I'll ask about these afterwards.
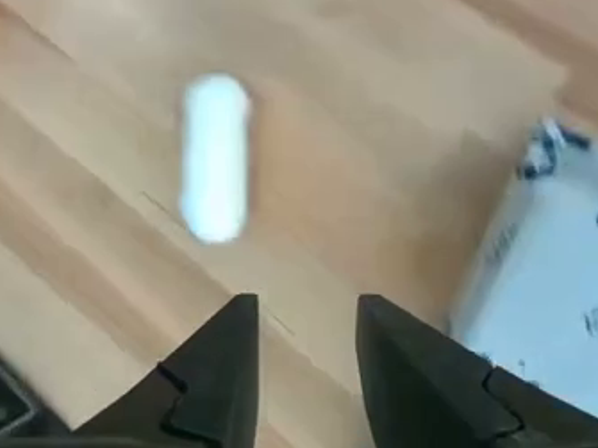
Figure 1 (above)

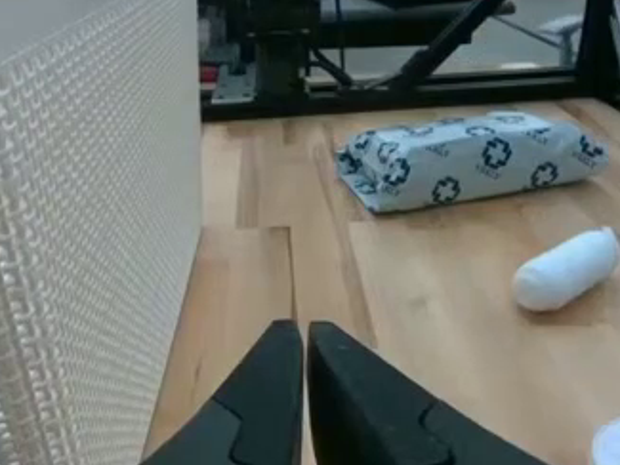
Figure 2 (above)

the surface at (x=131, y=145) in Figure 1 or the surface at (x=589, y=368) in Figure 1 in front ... the surface at (x=589, y=368) in Figure 1
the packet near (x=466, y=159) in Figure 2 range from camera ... 20 in
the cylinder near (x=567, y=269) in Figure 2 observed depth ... 15 in
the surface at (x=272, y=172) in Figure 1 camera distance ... 12 in
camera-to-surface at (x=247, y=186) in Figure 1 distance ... 12 in
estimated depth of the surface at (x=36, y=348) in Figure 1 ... 14 in
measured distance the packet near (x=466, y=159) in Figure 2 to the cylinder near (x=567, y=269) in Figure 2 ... 6 in
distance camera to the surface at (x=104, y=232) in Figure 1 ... 13 in
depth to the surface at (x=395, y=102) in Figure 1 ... 11 in
